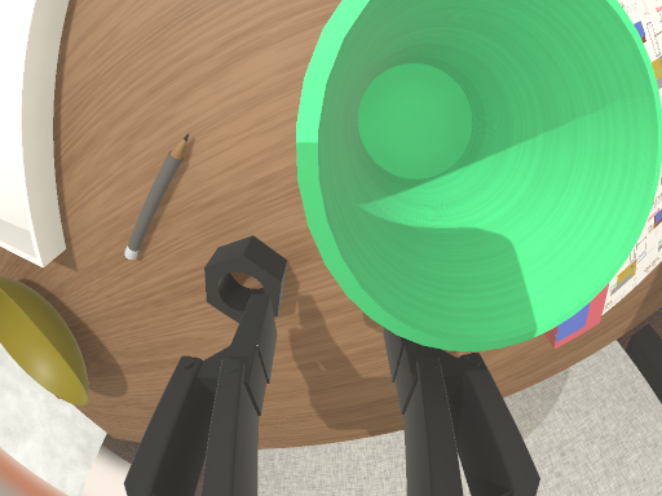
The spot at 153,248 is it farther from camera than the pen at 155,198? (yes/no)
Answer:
Yes
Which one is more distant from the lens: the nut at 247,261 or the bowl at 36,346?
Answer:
bowl
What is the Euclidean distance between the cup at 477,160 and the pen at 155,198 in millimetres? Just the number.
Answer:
152
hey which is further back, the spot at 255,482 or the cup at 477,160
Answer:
cup at 477,160
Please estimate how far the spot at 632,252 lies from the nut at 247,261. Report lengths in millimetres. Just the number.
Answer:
287
